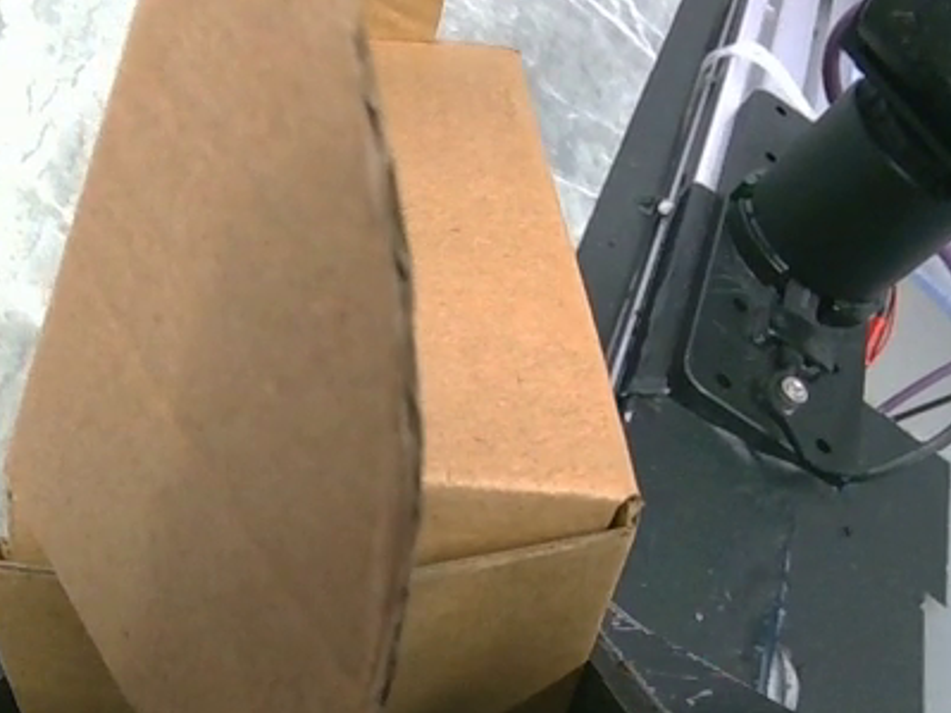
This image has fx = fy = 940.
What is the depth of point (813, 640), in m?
0.266
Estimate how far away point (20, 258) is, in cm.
23.3
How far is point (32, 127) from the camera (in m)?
0.255
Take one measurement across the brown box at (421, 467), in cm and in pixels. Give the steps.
Real span ≈ 5.6 cm
Opposite edges: (38, 352), (629, 530)
Span in pixels = √((629 − 38)² + (530 − 352)²) = 617 px
